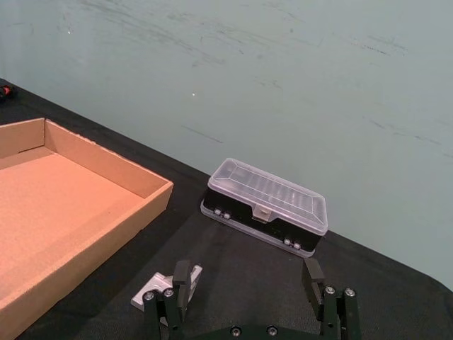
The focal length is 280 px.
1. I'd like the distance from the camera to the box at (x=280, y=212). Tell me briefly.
Around 0.332 m.
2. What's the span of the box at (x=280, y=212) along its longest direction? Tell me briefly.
About 0.153 m.
